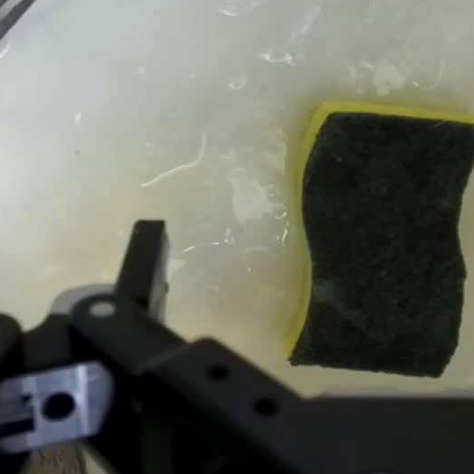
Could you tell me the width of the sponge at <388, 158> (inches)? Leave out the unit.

2.7

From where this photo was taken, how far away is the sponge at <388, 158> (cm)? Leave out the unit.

26.6

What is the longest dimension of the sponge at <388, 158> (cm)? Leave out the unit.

11.6

